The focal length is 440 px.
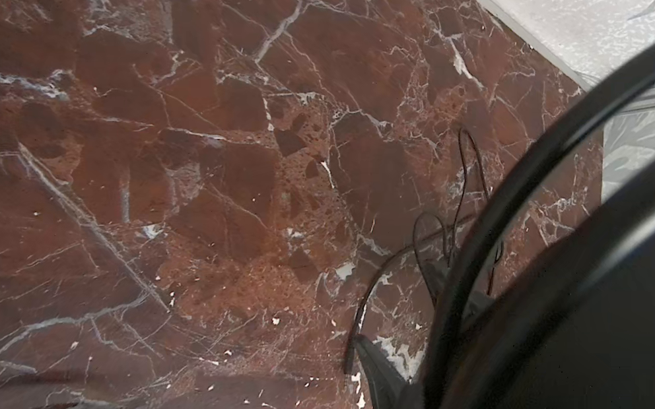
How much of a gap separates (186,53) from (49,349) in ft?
0.698

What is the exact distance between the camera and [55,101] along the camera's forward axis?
13.70 inches

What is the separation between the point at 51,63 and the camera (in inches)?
13.64

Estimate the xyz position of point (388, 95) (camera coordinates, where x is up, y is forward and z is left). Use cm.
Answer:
(11.5, 49.5, -7.2)

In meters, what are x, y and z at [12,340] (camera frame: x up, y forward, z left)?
(-0.075, 0.341, 0.184)

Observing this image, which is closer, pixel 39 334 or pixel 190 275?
pixel 39 334

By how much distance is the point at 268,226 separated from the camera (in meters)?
0.423

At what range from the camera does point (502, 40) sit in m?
0.608

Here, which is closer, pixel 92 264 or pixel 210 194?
pixel 92 264

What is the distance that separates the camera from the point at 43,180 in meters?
0.346

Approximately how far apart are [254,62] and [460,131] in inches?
10.88

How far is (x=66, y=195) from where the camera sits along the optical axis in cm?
35.2

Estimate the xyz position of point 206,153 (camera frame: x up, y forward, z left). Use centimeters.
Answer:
(4.1, 39.6, 9.2)

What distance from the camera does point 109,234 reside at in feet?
1.196

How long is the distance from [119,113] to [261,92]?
0.109 m

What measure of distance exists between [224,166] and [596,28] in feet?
2.004

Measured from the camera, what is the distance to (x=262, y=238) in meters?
0.420

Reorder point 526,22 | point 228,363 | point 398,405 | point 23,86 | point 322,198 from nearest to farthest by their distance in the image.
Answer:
point 398,405 < point 23,86 < point 228,363 < point 322,198 < point 526,22

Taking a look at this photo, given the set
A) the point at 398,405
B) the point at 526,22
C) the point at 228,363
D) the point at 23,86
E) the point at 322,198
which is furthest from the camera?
the point at 526,22

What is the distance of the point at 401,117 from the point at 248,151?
181 mm

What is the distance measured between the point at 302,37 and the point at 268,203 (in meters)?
0.153

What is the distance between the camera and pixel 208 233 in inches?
15.64
